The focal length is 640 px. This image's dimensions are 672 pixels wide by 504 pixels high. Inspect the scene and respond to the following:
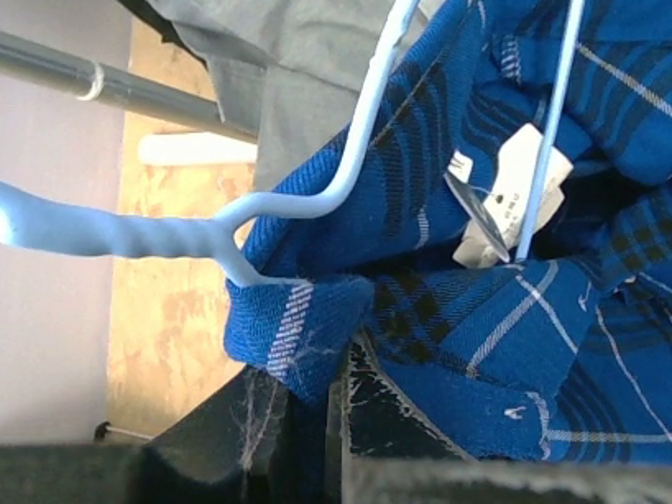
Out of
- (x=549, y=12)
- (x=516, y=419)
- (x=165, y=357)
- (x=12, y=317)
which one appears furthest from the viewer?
(x=165, y=357)

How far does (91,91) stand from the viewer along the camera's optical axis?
0.371 m

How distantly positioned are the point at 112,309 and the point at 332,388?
2.162 feet

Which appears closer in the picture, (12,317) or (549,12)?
(549,12)

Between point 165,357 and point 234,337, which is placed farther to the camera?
point 165,357

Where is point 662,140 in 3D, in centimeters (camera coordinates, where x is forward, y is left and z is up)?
(24.0, -12.6, 4.3)

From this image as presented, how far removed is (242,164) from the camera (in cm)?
63.7

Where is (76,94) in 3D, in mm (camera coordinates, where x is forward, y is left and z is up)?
(369, 150, 91)

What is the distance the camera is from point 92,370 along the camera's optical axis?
2.295 feet

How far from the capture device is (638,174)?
9.89 inches

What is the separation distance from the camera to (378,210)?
147 millimetres

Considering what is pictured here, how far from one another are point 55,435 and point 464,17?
0.639 m

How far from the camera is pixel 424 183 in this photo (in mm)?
162

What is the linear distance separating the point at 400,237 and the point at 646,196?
152mm

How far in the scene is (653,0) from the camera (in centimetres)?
23.3

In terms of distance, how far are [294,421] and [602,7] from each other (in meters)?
0.202

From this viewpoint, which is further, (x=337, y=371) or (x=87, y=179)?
(x=87, y=179)

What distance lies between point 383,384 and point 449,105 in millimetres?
93

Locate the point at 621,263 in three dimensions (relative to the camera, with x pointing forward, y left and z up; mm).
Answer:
(258, -117, -5)

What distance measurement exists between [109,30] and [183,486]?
0.748 meters

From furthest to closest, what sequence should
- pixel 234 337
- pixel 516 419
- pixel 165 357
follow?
pixel 165 357 → pixel 516 419 → pixel 234 337

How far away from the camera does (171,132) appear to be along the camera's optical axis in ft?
2.219

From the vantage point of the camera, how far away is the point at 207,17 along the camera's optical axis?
1.570 ft
